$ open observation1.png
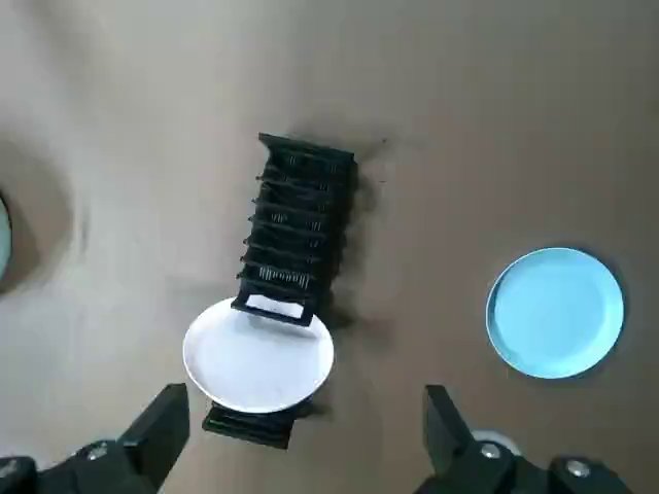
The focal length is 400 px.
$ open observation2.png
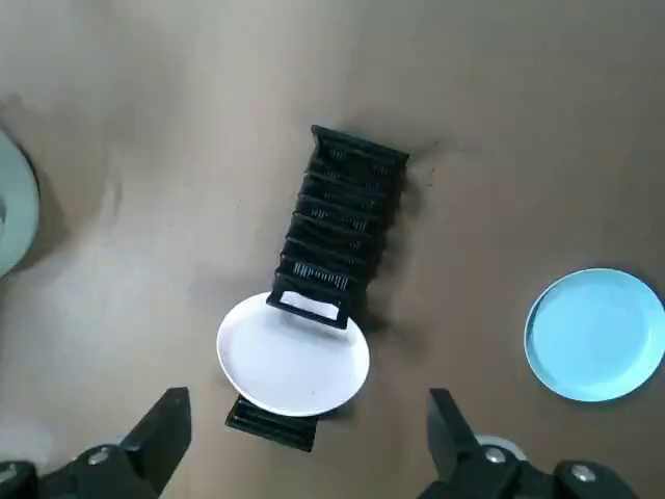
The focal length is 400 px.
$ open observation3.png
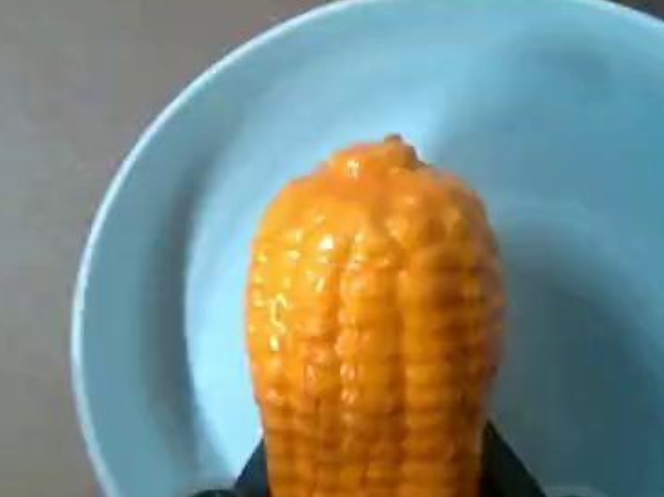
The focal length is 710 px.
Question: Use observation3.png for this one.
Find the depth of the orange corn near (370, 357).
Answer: I'd say 109 mm.

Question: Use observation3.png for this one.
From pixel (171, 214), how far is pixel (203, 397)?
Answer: About 51 mm, straight-line.

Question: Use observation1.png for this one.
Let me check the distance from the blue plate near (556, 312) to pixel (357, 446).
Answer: The distance is about 350 mm.

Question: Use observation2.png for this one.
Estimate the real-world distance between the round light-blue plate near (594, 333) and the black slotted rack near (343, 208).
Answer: About 387 mm.

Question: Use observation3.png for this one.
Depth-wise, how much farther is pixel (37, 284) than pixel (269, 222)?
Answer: Roughly 76 mm farther from the camera.

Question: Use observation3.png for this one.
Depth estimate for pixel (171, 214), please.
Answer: Depth: 175 mm.

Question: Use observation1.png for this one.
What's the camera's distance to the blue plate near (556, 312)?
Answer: The depth is 560 mm.

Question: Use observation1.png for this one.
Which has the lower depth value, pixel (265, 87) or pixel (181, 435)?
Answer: Pixel (181, 435), I think.

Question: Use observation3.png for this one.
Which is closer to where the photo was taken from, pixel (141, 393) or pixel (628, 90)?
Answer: Closer: pixel (628, 90)

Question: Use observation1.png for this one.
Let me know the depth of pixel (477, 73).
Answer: 536 mm, roughly.

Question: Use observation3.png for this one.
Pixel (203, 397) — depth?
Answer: It's 193 mm away.

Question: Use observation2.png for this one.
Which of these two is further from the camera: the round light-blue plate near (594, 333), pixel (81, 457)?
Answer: It's the round light-blue plate near (594, 333).

